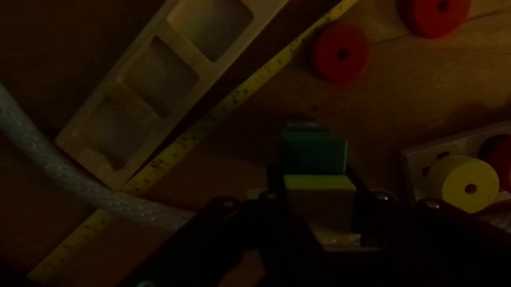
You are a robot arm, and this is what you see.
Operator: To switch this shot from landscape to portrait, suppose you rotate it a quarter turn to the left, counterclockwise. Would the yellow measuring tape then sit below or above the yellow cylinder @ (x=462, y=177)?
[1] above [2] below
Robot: 2
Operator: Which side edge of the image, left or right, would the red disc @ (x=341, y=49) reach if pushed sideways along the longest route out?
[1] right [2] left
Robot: 2
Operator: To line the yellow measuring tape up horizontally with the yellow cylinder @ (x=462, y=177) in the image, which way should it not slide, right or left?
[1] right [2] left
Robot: 2
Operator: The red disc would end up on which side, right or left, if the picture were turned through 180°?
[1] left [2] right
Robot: 1
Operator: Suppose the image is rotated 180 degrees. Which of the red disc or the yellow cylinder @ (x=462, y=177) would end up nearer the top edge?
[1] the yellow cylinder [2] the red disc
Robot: 1
